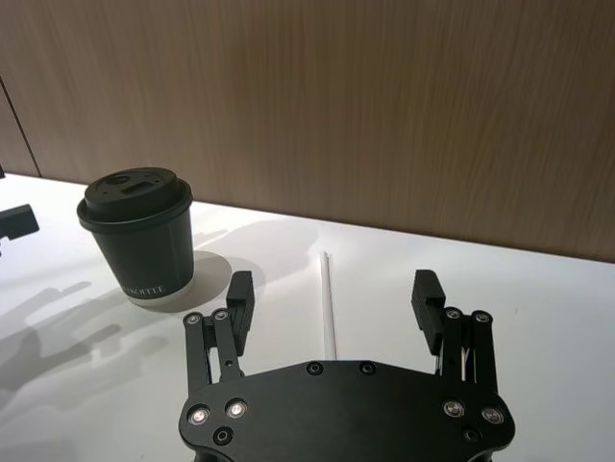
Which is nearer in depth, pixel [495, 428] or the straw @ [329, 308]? pixel [495, 428]
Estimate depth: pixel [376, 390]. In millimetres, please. about 112 millimetres
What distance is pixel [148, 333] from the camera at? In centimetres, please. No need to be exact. about 32 centimetres
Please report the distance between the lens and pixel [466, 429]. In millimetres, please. about 102 millimetres
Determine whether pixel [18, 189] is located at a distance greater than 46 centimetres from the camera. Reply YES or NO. YES
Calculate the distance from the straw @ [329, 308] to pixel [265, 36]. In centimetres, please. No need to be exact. about 28 centimetres
